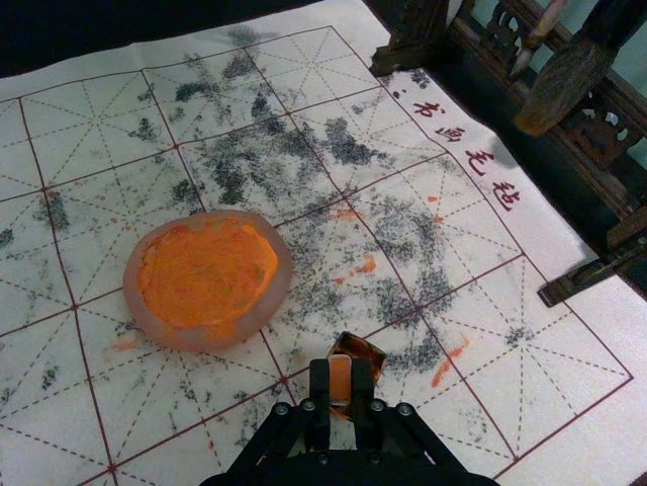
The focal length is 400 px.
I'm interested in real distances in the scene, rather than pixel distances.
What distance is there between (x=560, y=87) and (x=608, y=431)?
0.209 m

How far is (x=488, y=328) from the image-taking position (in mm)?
263

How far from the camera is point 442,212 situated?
302 millimetres

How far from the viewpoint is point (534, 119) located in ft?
0.877

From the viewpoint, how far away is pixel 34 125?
0.315 meters

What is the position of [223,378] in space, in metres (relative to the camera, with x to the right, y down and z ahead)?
(-0.057, 0.080, 0.234)

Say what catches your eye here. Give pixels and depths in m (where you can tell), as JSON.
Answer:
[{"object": "block", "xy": [341, 383], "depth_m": 0.159}, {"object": "glossy holder", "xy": [369, 354]}]

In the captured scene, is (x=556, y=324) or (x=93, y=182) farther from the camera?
(x=93, y=182)

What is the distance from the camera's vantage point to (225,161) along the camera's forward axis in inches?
12.39

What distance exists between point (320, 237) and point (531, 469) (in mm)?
189

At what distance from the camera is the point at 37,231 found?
0.271 m

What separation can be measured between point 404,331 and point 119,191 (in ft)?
0.744

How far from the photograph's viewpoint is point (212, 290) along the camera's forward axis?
0.783ft

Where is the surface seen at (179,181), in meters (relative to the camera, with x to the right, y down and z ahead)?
(-0.108, -0.047, 0.302)

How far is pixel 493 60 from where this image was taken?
0.310m

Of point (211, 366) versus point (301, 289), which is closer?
point (211, 366)

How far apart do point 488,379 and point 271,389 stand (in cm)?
13.5

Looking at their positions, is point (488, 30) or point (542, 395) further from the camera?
point (488, 30)
